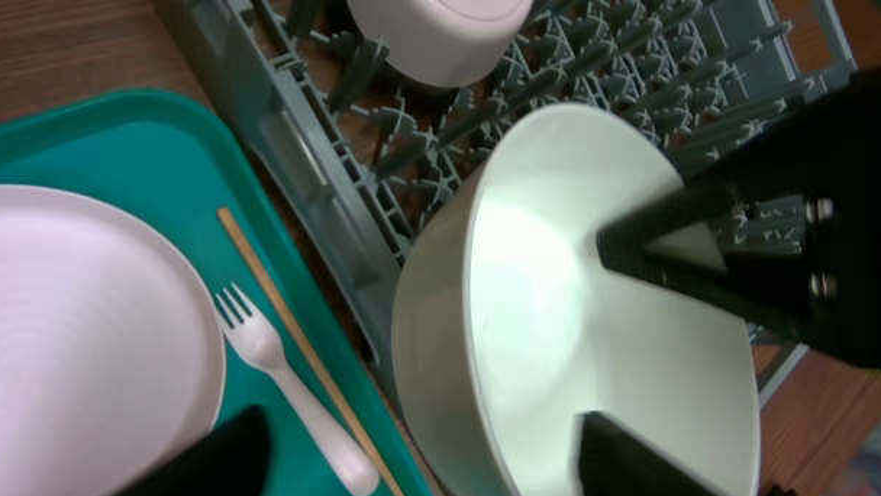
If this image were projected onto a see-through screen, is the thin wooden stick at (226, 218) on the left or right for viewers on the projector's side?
left
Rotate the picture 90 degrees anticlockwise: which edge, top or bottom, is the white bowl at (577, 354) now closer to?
top
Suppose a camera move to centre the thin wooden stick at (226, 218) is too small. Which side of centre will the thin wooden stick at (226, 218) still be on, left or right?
left
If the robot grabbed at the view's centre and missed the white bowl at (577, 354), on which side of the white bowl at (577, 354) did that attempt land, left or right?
left
